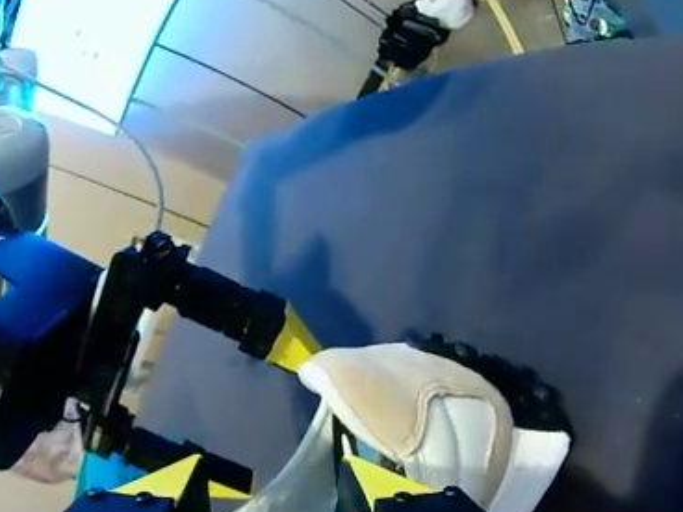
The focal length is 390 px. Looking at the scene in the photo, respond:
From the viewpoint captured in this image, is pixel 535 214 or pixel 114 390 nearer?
pixel 114 390

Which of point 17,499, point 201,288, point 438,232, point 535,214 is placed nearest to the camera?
point 201,288

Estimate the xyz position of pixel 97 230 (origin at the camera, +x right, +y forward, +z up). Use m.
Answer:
(-1.319, 1.854, 0.175)

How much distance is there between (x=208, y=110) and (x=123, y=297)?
80.31 inches

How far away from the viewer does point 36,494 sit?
4.670 feet

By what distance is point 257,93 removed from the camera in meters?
1.996

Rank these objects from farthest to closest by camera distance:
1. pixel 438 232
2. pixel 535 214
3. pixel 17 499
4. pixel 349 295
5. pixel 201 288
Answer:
pixel 17 499 → pixel 349 295 → pixel 438 232 → pixel 535 214 → pixel 201 288

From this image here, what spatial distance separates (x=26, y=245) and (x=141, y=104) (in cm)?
198.9

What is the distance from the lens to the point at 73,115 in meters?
1.405

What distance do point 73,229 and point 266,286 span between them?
187.2cm

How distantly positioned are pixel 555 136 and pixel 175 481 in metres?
0.276

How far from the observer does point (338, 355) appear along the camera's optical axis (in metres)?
0.129

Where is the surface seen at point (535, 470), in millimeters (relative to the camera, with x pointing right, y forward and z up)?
(89, 138, -88)

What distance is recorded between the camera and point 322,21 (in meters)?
1.992

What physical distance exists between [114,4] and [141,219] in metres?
1.202

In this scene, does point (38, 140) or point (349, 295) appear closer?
point (38, 140)

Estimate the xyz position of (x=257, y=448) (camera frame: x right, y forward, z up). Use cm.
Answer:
(-8.2, 35.8, -19.5)

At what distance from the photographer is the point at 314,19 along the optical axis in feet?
6.477

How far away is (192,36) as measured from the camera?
1.729 metres

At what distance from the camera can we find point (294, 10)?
1909 mm

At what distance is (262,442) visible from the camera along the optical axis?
0.356 m

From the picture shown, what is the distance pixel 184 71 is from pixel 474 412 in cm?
213.4

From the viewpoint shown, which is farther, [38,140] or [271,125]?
[271,125]
